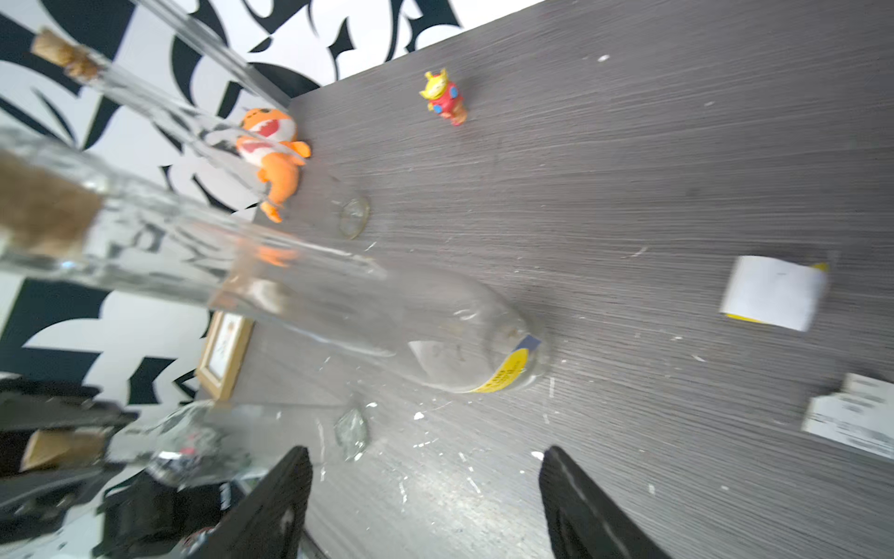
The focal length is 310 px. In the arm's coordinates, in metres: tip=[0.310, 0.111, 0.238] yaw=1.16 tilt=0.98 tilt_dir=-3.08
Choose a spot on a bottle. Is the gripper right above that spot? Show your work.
Bottle: at (98, 229)
Where the gripper would land: (582, 430)
Offset right in the image ≈ -0.032 m
Offset up in the image ≈ 0.047 m
Image right, in the arm's axes = (cos(yaw), sin(yaw)) = (cos(1.16), sin(1.16)) = (0.399, 0.917)
Image up, in the arm's axes = (-sin(yaw), cos(yaw)) = (-0.917, 0.399)
Move = offset right × image right + offset up × image up = -0.032 × (0.399, 0.917) + 0.047 × (-0.917, 0.399) = (-0.056, -0.011) m
Target = tip + move = (0.310, 0.111) + (-0.056, -0.011) = (0.254, 0.100) m
Distance to move = √((-0.056)² + (-0.011)²) = 0.057 m
Lined up (within 0.02 m)? 0.057 ≥ 0.02, so no
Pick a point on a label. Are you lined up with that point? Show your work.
Label: at (513, 365)
Where the gripper would land: (582, 430)
Offset right in the image ≈ -0.016 m
Offset up in the image ≈ 0.040 m
Image right, in the arm's axes = (cos(yaw), sin(yaw)) = (cos(1.16), sin(1.16)) = (0.399, 0.917)
Image up, in the arm's axes = (-sin(yaw), cos(yaw)) = (-0.917, 0.399)
Move = offset right × image right + offset up × image up = -0.016 × (0.399, 0.917) + 0.040 × (-0.917, 0.399) = (-0.043, 0.001) m
Target = tip + move = (0.310, 0.111) + (-0.043, 0.001) = (0.267, 0.112) m
Distance to move = √((-0.043)² + 0.001²) = 0.043 m
Lined up (within 0.02 m)? 0.043 ≥ 0.02, so no
